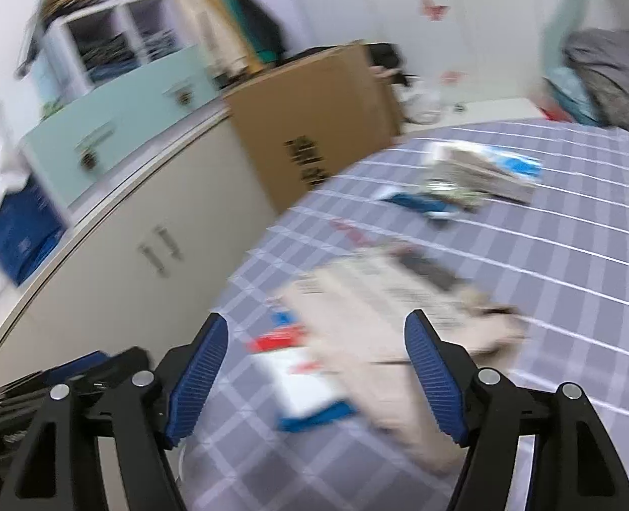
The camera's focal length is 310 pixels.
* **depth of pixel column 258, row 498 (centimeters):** 13.9
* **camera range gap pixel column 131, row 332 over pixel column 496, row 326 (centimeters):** 55.0
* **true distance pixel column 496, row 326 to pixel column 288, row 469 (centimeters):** 13.8
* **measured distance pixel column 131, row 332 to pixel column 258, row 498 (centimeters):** 69.5
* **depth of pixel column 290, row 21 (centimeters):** 117.6
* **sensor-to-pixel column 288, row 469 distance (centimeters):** 15.0
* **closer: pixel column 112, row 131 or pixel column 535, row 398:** pixel column 535, row 398
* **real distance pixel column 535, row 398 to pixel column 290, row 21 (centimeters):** 161.1
